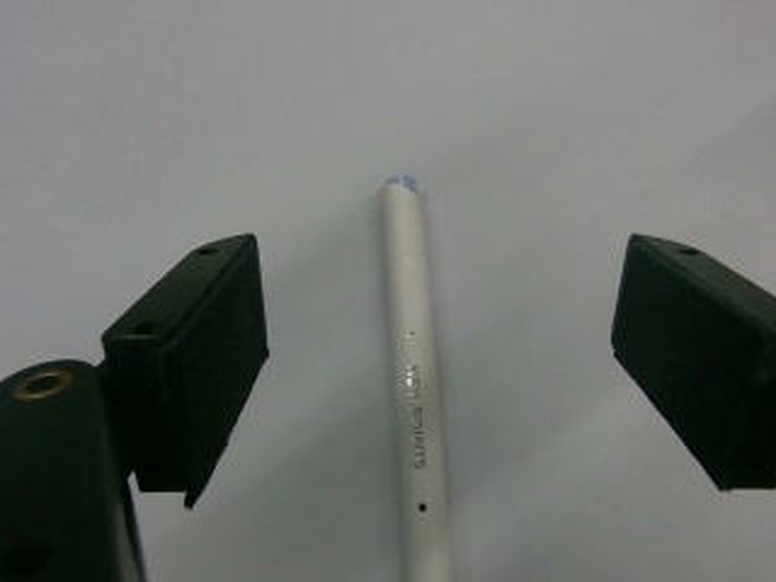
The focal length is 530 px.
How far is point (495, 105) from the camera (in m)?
0.19
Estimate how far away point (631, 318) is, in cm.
10.5
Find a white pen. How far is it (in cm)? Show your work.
Location: (418, 394)
Opposite edges: (393, 381), (434, 378)
Size in the image = sqrt((434 - 393)^2 + (381 - 378)^2) = 41 px
Real size: about 1.2 cm
Depth = focal length * real size / size in the image = 530 * 1.2 / 41 = 15.5 cm
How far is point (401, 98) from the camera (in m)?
0.20
